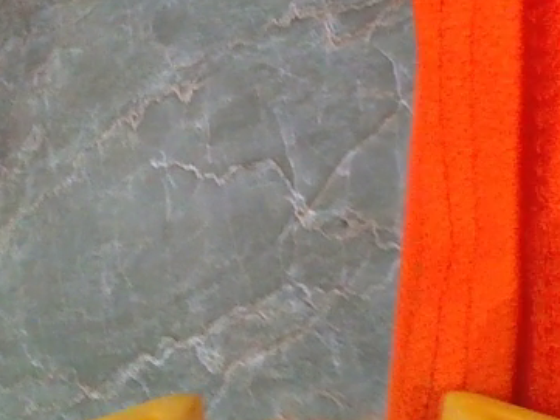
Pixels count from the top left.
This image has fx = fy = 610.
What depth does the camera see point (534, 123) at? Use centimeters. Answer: I'd estimate 8.6cm.
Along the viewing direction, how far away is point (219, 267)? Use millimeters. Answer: I'd estimate 155mm.
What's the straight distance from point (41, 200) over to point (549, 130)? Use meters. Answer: About 0.181m, straight-line.
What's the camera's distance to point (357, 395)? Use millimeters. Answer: Maybe 126mm.
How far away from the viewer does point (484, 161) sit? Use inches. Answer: Point (484, 161) sits about 3.5in away.
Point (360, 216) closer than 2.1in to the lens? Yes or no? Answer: No
